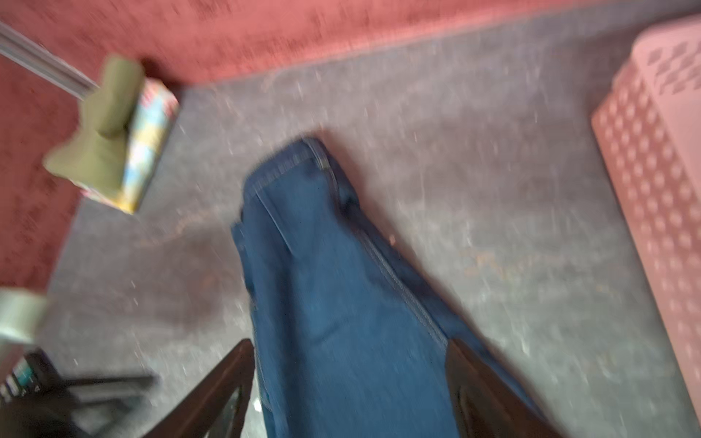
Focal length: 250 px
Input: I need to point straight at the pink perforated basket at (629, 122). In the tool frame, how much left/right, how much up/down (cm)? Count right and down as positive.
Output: 24.1, -6.0
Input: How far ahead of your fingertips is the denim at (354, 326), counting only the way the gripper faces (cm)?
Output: 11.9
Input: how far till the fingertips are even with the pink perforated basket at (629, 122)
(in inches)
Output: 6.3
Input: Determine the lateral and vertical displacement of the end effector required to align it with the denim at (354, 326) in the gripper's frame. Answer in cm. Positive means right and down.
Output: 0.7, 12.4
